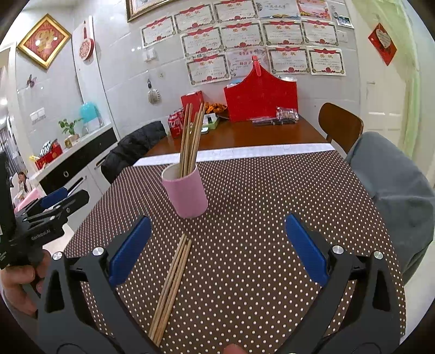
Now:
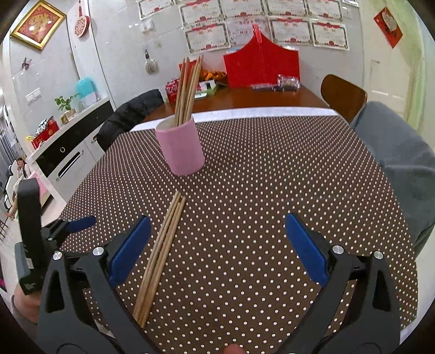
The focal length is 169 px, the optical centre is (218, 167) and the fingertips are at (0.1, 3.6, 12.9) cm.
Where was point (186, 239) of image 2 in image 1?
[193, 278]
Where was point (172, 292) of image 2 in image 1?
[182, 322]
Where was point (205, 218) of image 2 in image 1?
[209, 260]
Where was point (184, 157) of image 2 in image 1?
[189, 203]
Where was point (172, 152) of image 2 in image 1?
[177, 197]
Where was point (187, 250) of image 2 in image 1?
[194, 288]
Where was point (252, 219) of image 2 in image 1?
[251, 261]
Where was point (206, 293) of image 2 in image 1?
[211, 323]
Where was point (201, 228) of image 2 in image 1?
[207, 269]
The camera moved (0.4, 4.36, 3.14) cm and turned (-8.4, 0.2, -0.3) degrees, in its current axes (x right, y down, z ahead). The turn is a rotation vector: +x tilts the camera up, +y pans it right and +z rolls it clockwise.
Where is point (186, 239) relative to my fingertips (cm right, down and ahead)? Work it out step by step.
In image 1: (193, 278)
Lens distortion: too large to triangulate
Depth by eye ≈ 23.4 cm
Right of the camera ≈ -4.9 cm
Down from the camera ≈ 10.9 cm
From the fingertips = (right, down, depth) - fingertips = (-4.9, 10.9, 23.4) - (0.1, 3.6, 12.9) = (-5.0, 7.3, 10.5) cm
Would closing now pinch that exact spot? no
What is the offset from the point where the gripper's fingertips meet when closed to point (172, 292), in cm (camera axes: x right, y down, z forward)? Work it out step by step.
In image 1: (182, 322)
Lens distortion: too large to triangulate
Depth by eye ≈ 16.9 cm
Right of the camera ≈ -6.0 cm
Down from the camera ≈ 16.3 cm
From the fingertips = (right, down, depth) - fingertips = (-6.0, 16.3, 16.9) - (0.1, 3.6, 12.9) = (-6.1, 12.7, 4.0) cm
Would closing now pinch that exact spot? no
